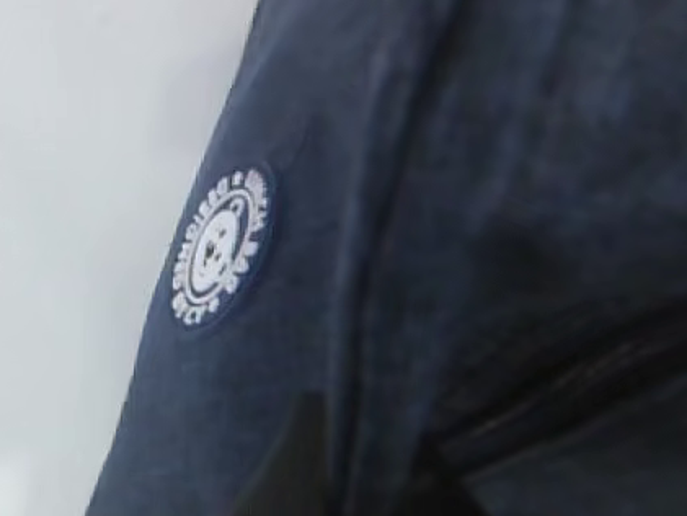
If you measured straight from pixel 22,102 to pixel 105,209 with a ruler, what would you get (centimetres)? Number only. 4.4
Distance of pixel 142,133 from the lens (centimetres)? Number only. 24.0
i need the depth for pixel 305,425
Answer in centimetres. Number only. 10.7
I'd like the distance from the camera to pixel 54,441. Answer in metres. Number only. 0.205
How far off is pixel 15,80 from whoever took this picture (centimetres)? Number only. 24.1
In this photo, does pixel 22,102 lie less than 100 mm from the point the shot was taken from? no
